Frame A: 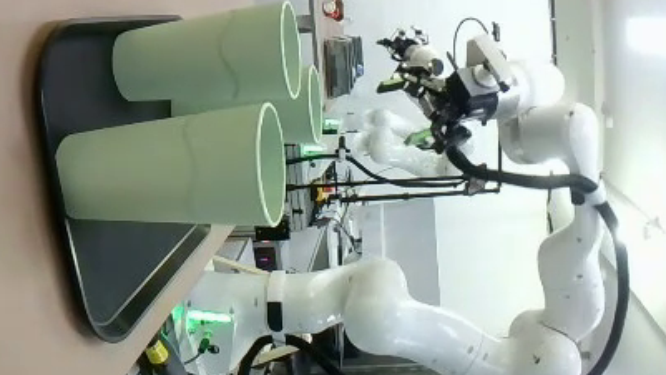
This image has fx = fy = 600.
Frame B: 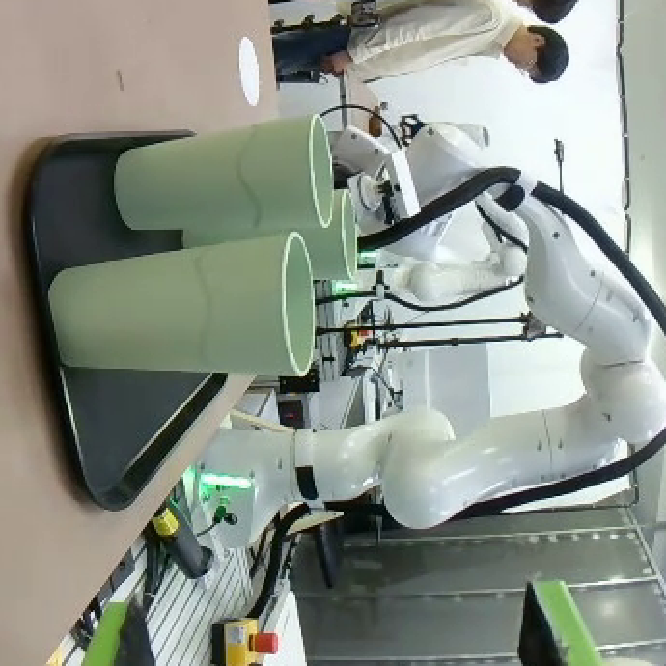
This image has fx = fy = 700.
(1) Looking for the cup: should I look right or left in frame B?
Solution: Left
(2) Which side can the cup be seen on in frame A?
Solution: Left
